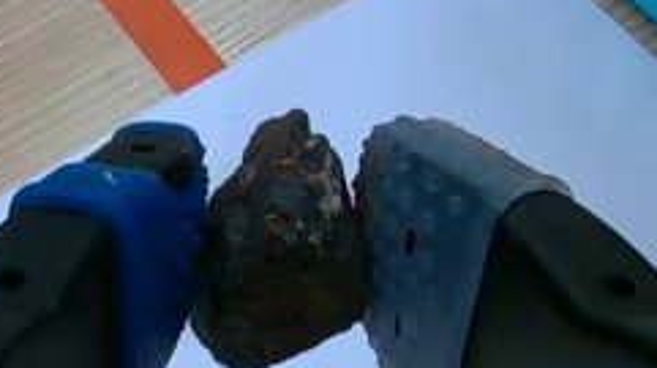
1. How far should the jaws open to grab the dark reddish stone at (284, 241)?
2.0 centimetres
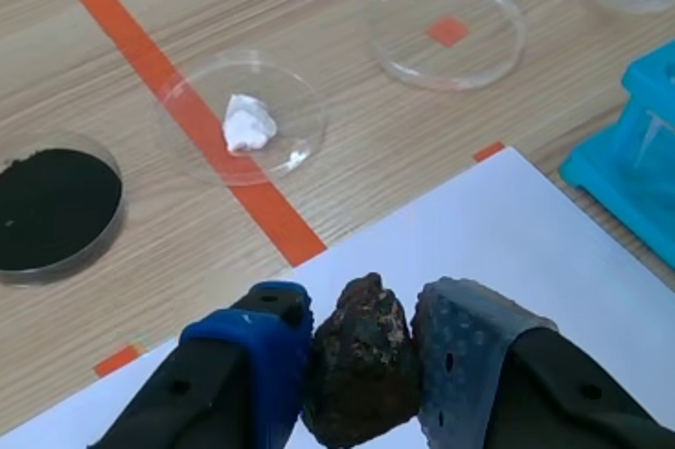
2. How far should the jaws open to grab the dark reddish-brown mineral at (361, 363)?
2.1 centimetres
